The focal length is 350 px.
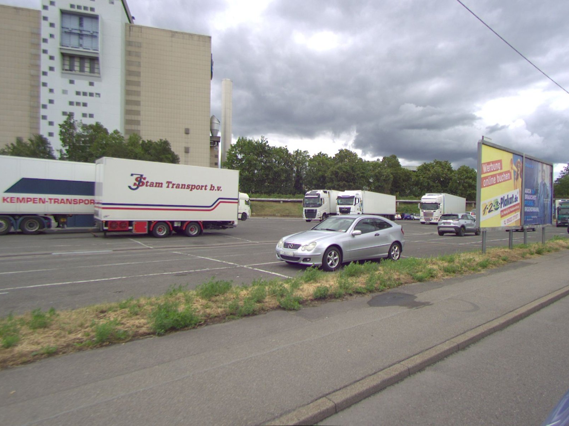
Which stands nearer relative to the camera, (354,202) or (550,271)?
(550,271)

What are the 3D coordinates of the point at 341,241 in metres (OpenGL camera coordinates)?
(1.47, -0.71, -8.96)

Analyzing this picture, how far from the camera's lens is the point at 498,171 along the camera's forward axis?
11.4 m

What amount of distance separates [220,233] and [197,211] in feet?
9.94

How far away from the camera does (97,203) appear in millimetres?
18968

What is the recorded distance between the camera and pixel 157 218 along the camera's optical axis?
19498 millimetres

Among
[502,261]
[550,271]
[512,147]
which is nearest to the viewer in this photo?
[550,271]

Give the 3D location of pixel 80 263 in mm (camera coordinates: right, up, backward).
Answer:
(-5688, -1368, -10156)

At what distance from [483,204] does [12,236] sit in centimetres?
2155

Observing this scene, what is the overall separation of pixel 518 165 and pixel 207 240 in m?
14.6

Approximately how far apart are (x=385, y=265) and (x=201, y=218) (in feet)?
48.4

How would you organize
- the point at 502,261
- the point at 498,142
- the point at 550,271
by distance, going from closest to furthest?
the point at 550,271 → the point at 502,261 → the point at 498,142

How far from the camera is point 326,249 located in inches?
341

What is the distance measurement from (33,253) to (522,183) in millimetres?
18279

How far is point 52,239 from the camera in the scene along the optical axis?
17.5m

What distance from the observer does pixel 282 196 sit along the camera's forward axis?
3071 inches

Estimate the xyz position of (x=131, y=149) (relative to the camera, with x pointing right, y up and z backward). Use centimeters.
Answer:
(-3106, 1240, -7313)

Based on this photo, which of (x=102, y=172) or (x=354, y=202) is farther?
(x=354, y=202)

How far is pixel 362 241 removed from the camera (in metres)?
9.43

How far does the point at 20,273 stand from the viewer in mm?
8506

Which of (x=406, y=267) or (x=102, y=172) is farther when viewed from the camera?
(x=102, y=172)

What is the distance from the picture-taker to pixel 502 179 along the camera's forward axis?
38.1 ft

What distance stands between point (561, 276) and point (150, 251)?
1310 centimetres
